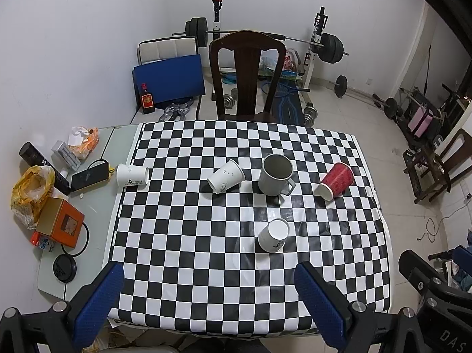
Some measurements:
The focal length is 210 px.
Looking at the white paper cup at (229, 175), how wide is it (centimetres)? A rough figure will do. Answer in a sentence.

The real width of the white paper cup at (229, 175) is roughly 6 centimetres.

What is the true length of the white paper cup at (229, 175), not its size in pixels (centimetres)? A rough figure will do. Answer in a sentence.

The maximum extent of the white paper cup at (229, 175) is roughly 9 centimetres.

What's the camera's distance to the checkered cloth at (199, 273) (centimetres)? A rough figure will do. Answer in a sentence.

From where the picture was taken, the checkered cloth at (199, 273) is about 47 centimetres away.

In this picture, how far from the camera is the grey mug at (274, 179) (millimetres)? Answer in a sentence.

Along the camera's viewing axis, the grey mug at (274, 179) is 477 millimetres out.

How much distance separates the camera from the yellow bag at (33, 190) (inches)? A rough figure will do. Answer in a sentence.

Along the camera's viewing axis, the yellow bag at (33, 190) is 16 inches out.

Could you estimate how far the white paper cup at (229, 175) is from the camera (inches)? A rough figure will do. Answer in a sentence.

The white paper cup at (229, 175) sits 21 inches from the camera.

